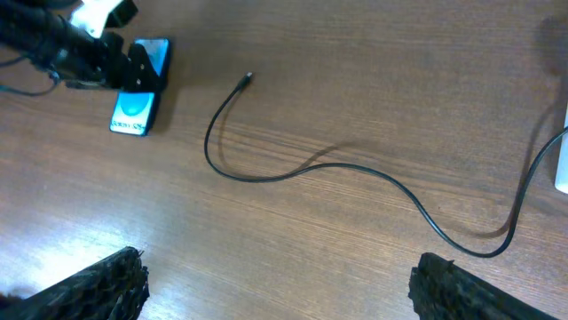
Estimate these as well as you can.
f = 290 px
What's the as-the-crow-flies distance from pixel (150, 164) to pixel (233, 220) in cm? Digits only. 17
Distance to pixel (13, 138) exceeds distance to pixel (323, 124) by how much in cm? Digits only. 17
Which is the far one, pixel (150, 164) or pixel (459, 260)? pixel (150, 164)
From this vantage point, how far off is pixel (233, 220) in cm? Digits only. 38
From pixel (459, 260), how far is pixel (82, 148) in cm? Digits only. 57
Who is nearer to the camera, pixel (82, 148) or pixel (325, 19)? pixel (325, 19)
Taking depth into account, what's the distance between pixel (13, 138) and pixel (323, 124) in cm? Digits only. 59
